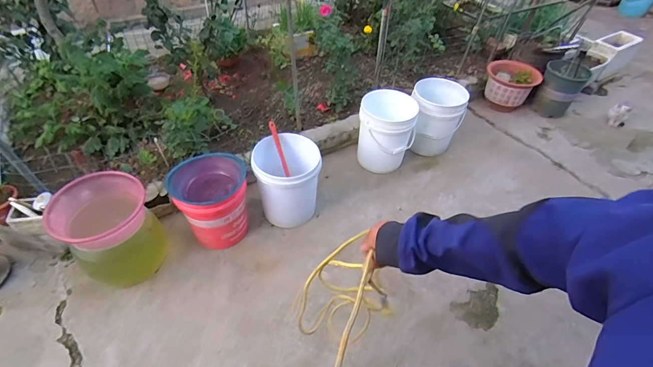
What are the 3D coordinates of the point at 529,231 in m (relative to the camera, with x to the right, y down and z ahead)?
(0.235, 0.055, 0.403)

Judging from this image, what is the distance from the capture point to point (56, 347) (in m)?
1.334

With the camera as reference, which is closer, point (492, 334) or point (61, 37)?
point (492, 334)

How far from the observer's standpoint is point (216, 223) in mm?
1501

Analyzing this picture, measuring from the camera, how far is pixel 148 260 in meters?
1.521

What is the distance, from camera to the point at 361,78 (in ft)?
8.355

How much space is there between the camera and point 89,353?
1312mm

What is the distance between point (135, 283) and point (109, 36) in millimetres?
1410

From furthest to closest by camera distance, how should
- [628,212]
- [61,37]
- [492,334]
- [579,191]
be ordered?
[579,191], [61,37], [492,334], [628,212]

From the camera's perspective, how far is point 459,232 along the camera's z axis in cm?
48.0

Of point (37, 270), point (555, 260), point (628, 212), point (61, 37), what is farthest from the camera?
point (61, 37)

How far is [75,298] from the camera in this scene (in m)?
1.484

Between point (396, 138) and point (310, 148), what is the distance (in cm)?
50.4

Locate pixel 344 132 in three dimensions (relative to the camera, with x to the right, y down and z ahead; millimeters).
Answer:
(109, -316, 2147)

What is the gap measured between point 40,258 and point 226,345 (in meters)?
1.029

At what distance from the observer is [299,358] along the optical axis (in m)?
1.319

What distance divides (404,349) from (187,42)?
1814mm

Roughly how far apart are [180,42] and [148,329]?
1.427m

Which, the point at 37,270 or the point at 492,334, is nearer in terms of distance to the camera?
the point at 492,334

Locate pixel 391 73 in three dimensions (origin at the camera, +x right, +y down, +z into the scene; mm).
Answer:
(481, -808, 2575)

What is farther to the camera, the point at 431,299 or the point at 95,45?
the point at 95,45

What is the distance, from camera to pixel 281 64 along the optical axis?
8.305 feet

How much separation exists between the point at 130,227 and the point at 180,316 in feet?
1.373
